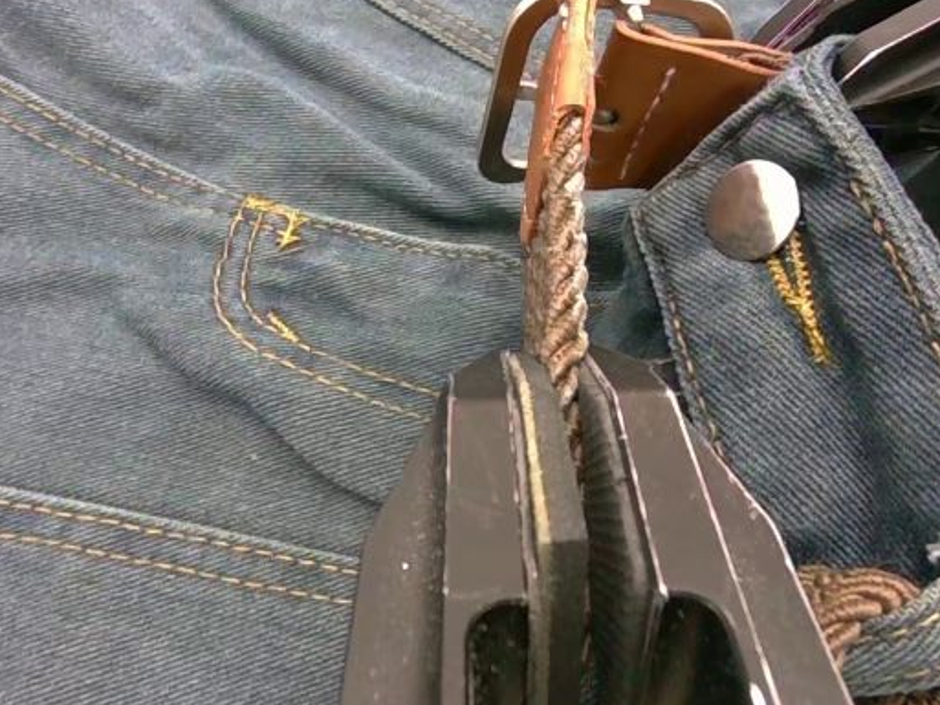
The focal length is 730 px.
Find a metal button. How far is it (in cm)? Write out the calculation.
Position in the image: (754, 206)
Edges: (716, 247), (789, 174)
Size in the image = √((789 - 716)² + (247 - 174)²) = 103 px
True size ≈ 1.6 cm
Distance = focal length · true size / size in the image = 730 · 1.6 / 103 = 11.3 cm
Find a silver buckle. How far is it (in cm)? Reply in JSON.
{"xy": [633, 0], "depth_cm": 12.0}
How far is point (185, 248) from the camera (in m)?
0.178
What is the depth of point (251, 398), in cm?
16.0
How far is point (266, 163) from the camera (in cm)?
18.8
